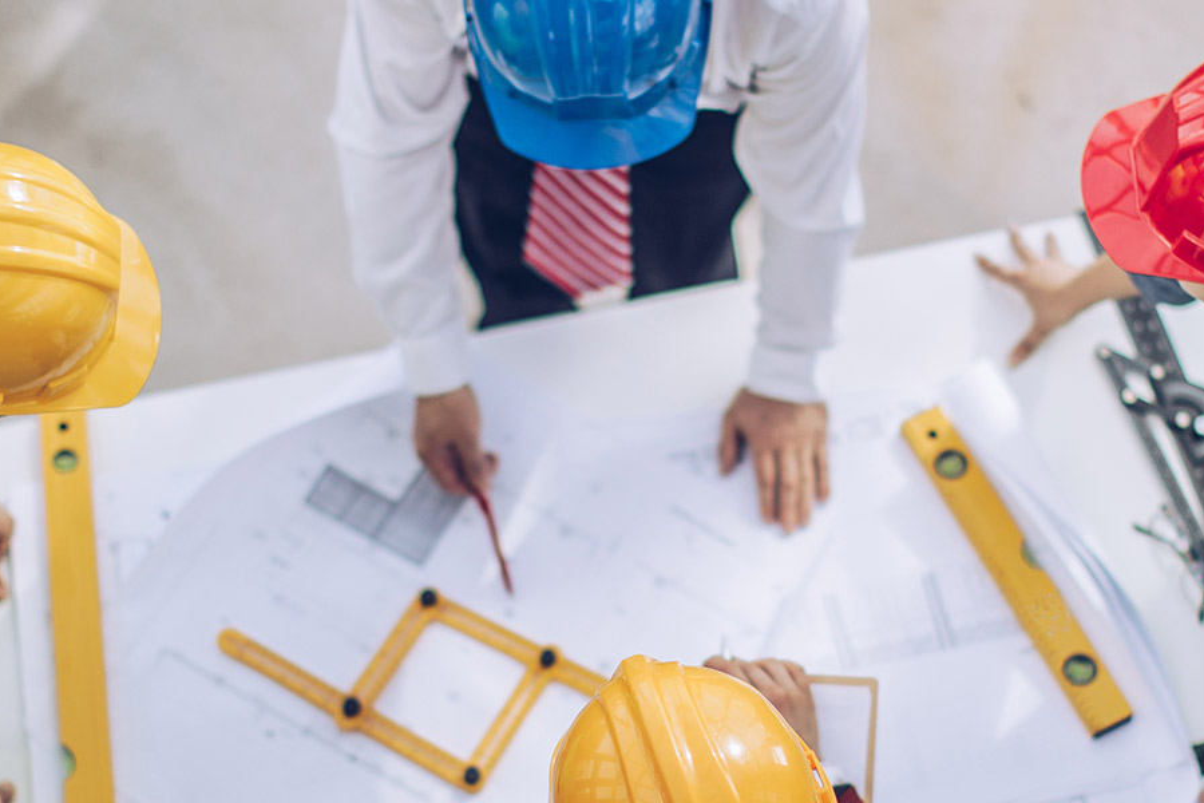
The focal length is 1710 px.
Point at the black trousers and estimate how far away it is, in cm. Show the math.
Location: (660, 214)
Opposite edges: (456, 222), (743, 204)
Apparent size = sqrt((743 - 456)^2 + (222 - 204)^2) = 288 px
Real size: about 34.6 cm
Depth = focal length * real size / apparent size = 1710 * 34.6 / 288 = 205.4 cm
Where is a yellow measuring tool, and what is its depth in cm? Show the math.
Location: (1016, 573)
Opposite edges: (917, 415), (1115, 728)
Apparent size = sqrt((1115 - 917)^2 + (728 - 415)^2) = 370 px
Real size: about 38.8 cm
Depth = focal length * real size / apparent size = 1710 * 38.8 / 370 = 179.3 cm
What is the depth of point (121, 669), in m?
1.715
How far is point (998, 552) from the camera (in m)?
1.806
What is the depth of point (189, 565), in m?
1.770
